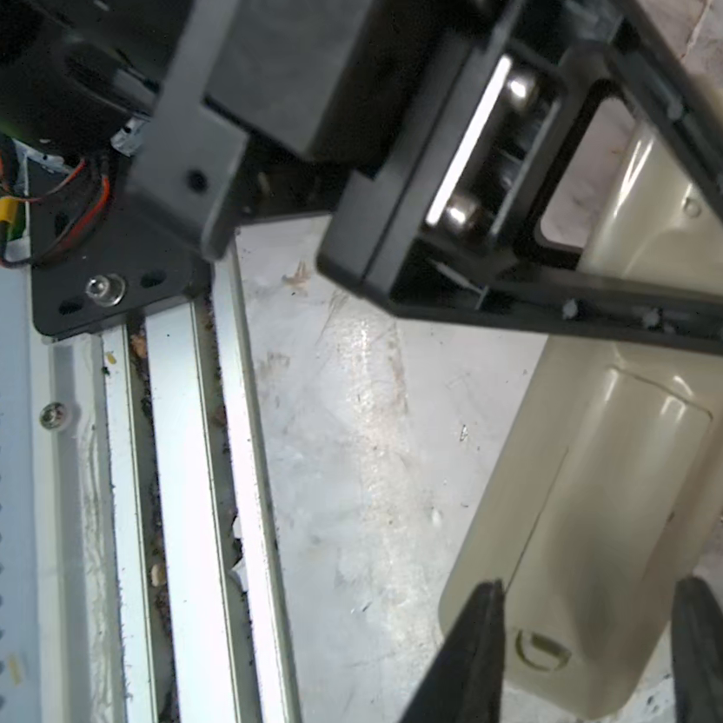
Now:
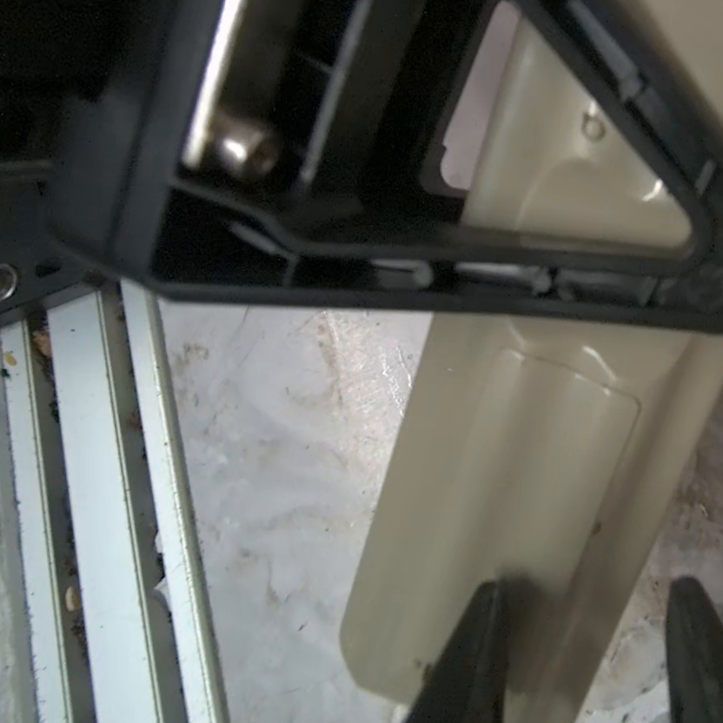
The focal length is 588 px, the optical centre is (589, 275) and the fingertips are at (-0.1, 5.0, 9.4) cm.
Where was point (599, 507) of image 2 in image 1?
[674, 501]
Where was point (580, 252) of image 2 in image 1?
[677, 298]
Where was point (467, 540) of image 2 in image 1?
[565, 526]
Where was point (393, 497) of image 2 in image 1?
[498, 489]
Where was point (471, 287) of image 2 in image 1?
[595, 318]
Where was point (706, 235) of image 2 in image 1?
out of view
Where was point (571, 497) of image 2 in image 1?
[653, 491]
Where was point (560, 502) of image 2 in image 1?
[644, 496]
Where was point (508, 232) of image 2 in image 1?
[618, 280]
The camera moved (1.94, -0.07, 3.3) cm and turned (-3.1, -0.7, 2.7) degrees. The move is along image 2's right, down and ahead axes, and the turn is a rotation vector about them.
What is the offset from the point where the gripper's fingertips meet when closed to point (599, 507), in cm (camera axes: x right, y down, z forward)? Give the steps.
Same point in image 1: (674, 501)
Lens distortion: small
With the camera's turn undone = (674, 501) rotated by (3.1, 0.7, -2.7) degrees = (689, 461)
Shift in x = 689 - 599 = 90 px
Pixels from centre = 689 - 589 = 100 px
Depth = (focal length * move right - pixels from centre * move ahead) / shift = (588 * 1.94 - 100 * 3.3) / 90 = (1140.72 - 330) / 90 = 810.72 / 90 = 9.0 cm
Right of the camera: about 0.1 cm
Down from the camera: about 3.3 cm
From the fingertips = (right, down, depth) - fingertips = (0.1, 3.3, 9.0) - (-0.1, 5.0, 9.4) = (0.2, -1.7, -0.4) cm
Between the fingers? maybe
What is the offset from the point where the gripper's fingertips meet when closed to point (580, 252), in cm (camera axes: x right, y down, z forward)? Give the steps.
Same point in image 1: (677, 298)
Lens distortion: small
With the camera's turn undone = (677, 298) rotated by (3.1, 0.7, -2.7) degrees = (685, 262)
Shift in x = 685 - 580 = 105 px
Pixels from centre = 685 - 589 = 96 px
Depth = (focal length * move right - pixels from centre * move ahead) / shift = (588 * 1.94 - 96 * 3.3) / 105 = (1140.72 - 316.8) / 105 = 823.92 / 105 = 7.8 cm
Right of the camera = (x - centre x) * depth / focal length = (580 - 589) * 7.8 / 588 = -0.1 cm
Down from the camera = (y - centre y) * depth / focal length = (252 - 275) * 7.8 / 588 = -0.3 cm
From the fingertips = (right, down, depth) - fingertips = (-0.1, -0.3, 7.8) - (-0.1, 5.0, 9.4) = (0.0, -5.3, -1.6) cm
Between the fingers? no
